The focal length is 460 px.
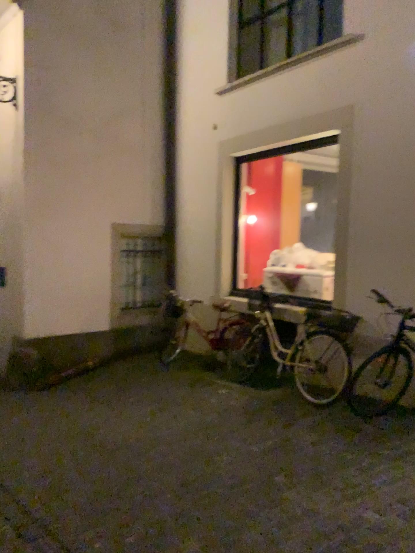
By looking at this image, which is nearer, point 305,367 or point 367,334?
point 367,334

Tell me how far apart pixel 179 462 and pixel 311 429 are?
1165mm

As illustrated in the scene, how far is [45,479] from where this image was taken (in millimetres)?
3219

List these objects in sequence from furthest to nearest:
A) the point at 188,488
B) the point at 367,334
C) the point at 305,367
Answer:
the point at 305,367
the point at 367,334
the point at 188,488

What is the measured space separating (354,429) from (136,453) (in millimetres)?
1756

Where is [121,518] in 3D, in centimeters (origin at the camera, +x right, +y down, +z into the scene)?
(-49, 142, 265)

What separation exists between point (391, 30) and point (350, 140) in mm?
999

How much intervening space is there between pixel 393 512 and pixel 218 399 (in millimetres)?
2394

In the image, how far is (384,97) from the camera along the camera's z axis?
426cm

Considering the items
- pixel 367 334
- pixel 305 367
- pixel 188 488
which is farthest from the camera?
pixel 305 367

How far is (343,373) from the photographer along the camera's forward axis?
4633 mm

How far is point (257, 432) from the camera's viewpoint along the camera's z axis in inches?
152

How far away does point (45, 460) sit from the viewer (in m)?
3.56

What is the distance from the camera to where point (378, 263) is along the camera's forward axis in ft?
14.2

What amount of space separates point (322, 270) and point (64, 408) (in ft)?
10.2

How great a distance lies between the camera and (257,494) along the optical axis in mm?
2836

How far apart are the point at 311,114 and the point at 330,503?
3731mm

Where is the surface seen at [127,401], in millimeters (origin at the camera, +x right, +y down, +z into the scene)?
(-844, 1403, 4949)

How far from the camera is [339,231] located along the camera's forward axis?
4.70m

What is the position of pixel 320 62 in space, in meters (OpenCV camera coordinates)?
(1.17, -2.15, 4.78)

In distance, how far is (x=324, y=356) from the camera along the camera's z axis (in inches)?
183

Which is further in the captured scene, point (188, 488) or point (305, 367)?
point (305, 367)
